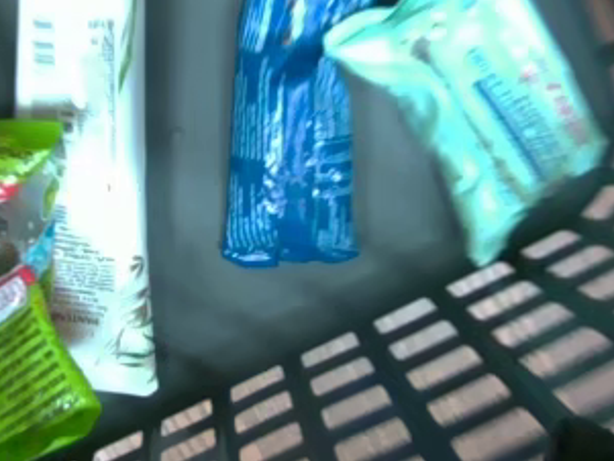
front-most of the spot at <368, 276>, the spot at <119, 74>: The spot at <119, 74>
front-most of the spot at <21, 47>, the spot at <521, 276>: The spot at <21, 47>
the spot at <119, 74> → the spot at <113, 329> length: 112 millimeters
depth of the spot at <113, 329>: 288 millimeters
